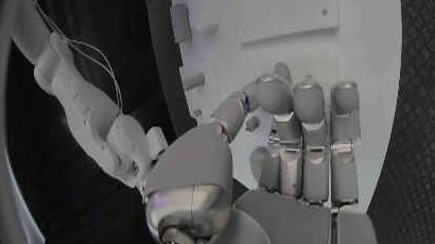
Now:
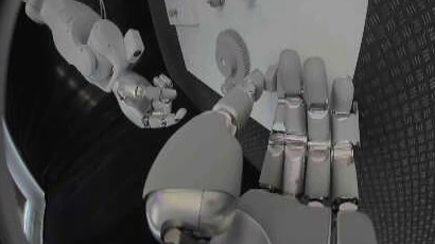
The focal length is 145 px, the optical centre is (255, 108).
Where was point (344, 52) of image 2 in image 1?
[367, 178]
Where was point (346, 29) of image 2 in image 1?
[369, 165]
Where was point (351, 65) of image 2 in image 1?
[372, 185]
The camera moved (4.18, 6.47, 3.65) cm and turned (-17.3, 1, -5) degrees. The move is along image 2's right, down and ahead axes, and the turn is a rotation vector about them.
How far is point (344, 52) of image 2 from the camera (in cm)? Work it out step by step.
In image 1: (367, 178)
Lens distortion: too large to triangulate
Estimated depth ≈ 9.6 cm
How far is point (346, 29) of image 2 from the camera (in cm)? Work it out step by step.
In image 1: (369, 165)
Lens distortion: too large to triangulate
Estimated depth ≈ 8.7 cm
